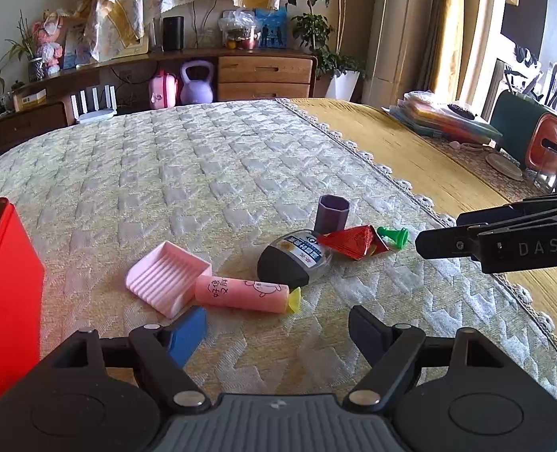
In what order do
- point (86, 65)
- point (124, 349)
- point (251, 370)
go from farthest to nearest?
point (86, 65), point (251, 370), point (124, 349)

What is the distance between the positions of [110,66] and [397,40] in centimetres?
157.1

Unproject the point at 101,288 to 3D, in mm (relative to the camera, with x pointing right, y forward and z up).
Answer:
(-115, 168, -40)

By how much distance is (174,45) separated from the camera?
139.4cm

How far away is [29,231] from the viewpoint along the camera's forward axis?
201 mm

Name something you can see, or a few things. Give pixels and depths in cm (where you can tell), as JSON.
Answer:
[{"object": "red wrapper", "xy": [354, 240], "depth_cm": 19.2}, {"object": "purple hexagonal cup", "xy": [333, 213], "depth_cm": 19.5}, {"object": "dark bottle", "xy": [287, 263], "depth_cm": 18.2}, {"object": "red box", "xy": [1, 293]}, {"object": "pink tube", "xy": [241, 293], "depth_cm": 16.1}, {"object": "pink ribbed tray", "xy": [165, 279], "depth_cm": 17.8}]

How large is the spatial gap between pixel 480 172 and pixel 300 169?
0.313m

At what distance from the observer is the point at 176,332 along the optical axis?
0.104m

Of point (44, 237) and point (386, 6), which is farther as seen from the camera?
point (386, 6)

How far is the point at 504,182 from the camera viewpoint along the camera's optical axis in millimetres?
385

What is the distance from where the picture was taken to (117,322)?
151mm

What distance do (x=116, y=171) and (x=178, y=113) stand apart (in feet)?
0.631

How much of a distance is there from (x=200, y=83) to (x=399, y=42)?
1.132 meters

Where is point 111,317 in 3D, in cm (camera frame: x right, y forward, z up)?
(-10.0, 15.3, -5.3)

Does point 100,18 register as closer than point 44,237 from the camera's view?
No

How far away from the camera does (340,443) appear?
44 millimetres

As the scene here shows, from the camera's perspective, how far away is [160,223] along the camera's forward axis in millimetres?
225

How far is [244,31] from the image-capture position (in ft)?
4.410
